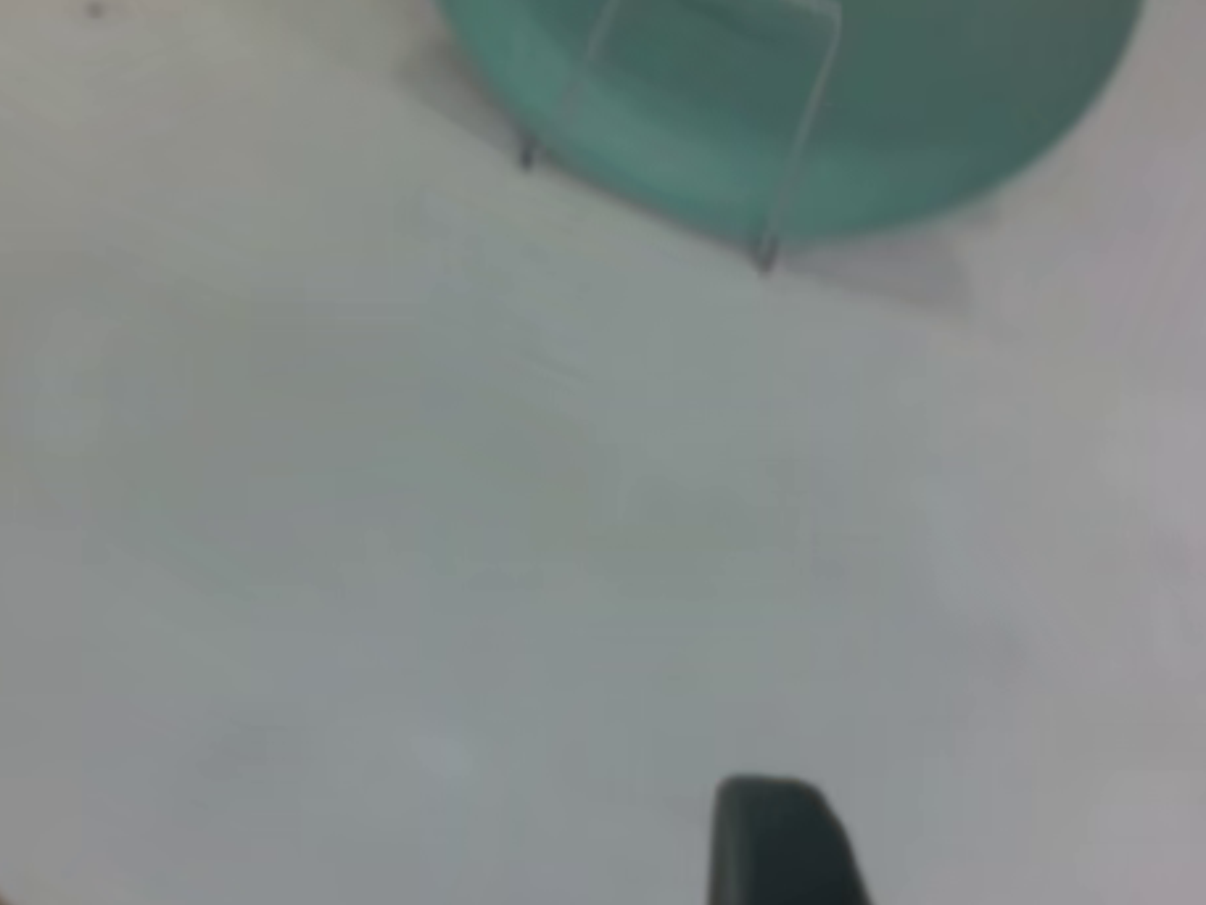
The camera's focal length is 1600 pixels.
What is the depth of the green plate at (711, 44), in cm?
47.0
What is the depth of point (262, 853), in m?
0.42
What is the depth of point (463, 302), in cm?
50.1
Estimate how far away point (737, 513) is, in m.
0.48
